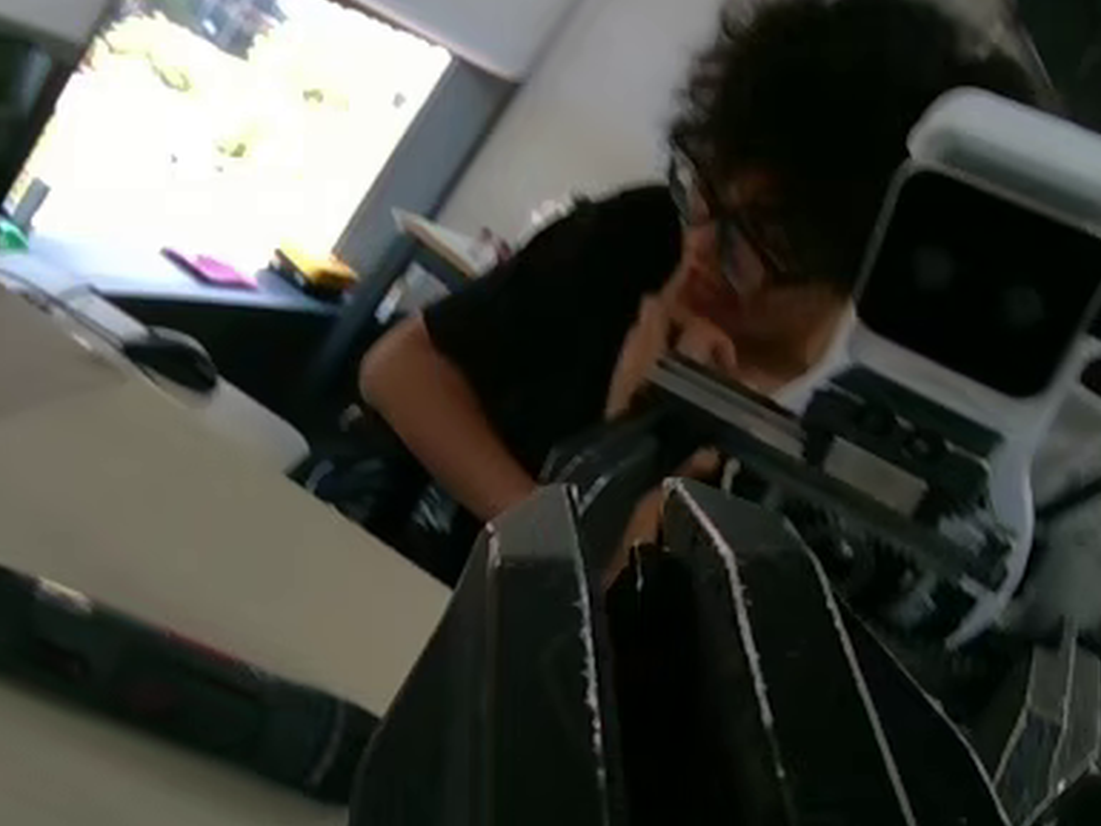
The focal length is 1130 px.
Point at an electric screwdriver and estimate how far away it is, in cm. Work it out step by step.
Position in the image: (38, 633)
Edge pixels: (139, 725), (175, 635)
Size in pixels = √((175 − 139)² + (725 − 635)²) = 97 px
True size ≈ 3.2 cm
Distance = focal length × true size / size in pixels = 1130 × 3.2 / 97 = 37.3 cm
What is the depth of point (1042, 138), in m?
0.199
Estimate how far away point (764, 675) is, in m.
0.066
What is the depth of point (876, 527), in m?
0.202
